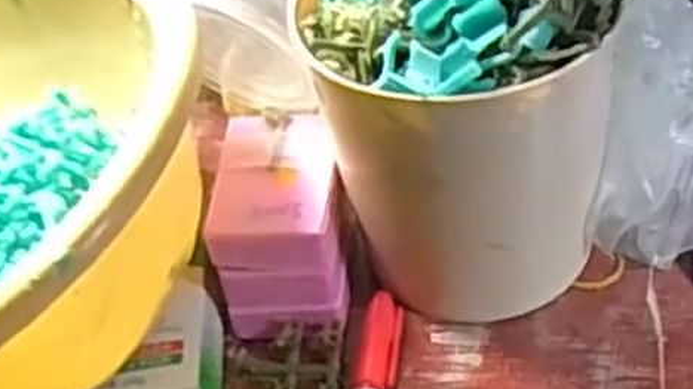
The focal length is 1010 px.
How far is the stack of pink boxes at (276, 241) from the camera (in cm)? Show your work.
Edges: (246, 116), (267, 337)
Real size ≈ 8.8 cm
Size in the image = sqrt((267 - 246)^2 + (337 - 116)^2) = 222 px
Depth = focal length * real size / size in the image = 1010 * 8.8 / 222 = 40.0 cm
